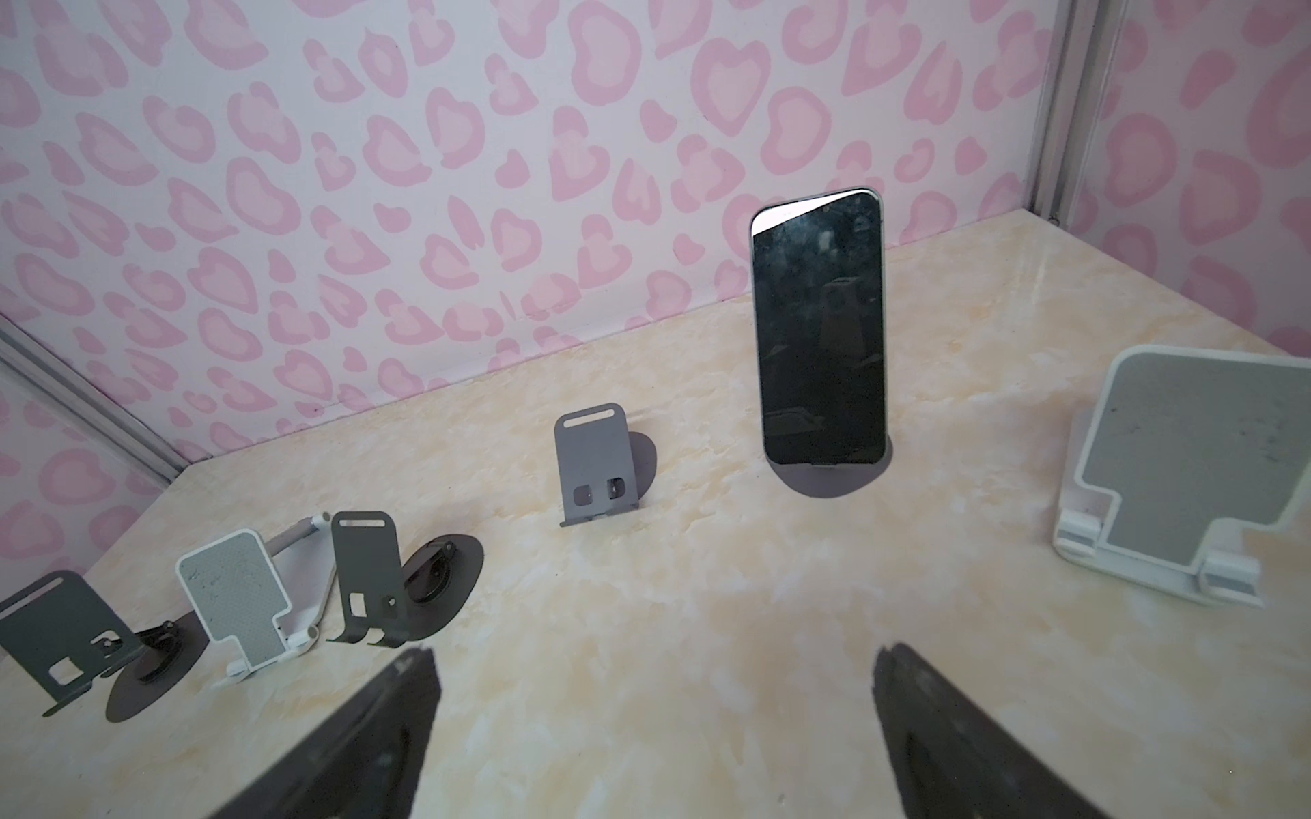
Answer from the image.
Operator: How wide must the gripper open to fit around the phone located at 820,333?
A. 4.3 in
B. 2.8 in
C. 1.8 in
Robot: B. 2.8 in
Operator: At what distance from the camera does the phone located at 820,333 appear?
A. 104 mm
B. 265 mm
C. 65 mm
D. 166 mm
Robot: B. 265 mm
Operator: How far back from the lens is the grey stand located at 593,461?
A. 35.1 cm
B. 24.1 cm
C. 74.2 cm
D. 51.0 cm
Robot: A. 35.1 cm
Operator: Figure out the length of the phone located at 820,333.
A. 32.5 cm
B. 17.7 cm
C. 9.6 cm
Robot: B. 17.7 cm
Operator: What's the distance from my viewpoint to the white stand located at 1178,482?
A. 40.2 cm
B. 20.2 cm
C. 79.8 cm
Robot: B. 20.2 cm
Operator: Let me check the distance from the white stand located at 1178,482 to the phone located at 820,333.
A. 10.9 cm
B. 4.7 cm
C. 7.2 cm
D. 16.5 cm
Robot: D. 16.5 cm
